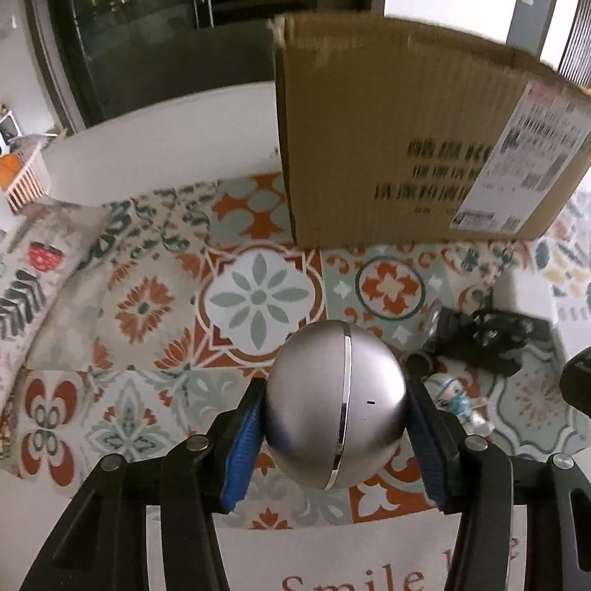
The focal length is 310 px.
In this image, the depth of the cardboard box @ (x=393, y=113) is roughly 13 centimeters.
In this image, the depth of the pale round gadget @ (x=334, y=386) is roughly 10 centimeters.
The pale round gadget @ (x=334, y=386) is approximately 5 centimeters in width.
